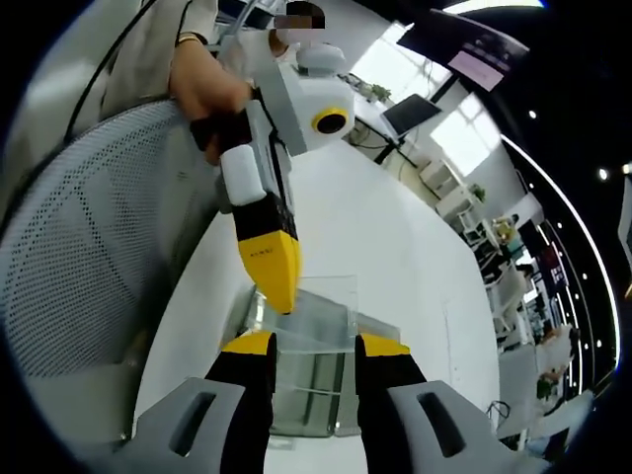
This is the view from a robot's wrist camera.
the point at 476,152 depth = 355cm
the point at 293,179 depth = 40cm
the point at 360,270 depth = 36cm
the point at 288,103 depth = 11cm
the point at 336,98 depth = 12cm
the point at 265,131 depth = 11cm
